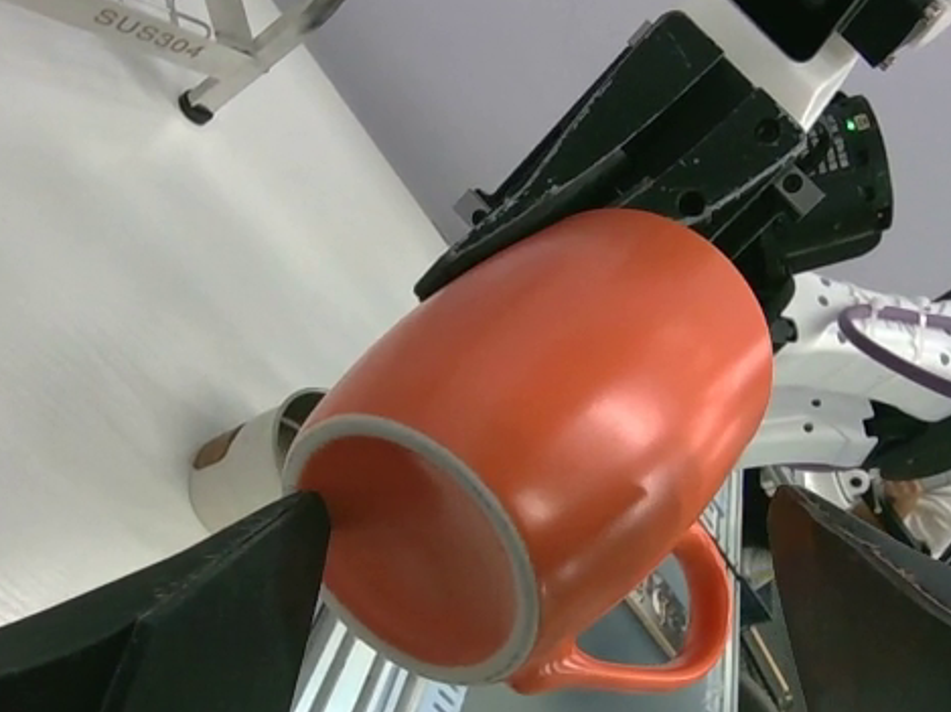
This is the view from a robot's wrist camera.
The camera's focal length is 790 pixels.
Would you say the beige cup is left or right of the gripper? left
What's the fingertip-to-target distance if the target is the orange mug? 0.9 in
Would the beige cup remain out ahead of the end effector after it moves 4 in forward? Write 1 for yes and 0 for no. 1
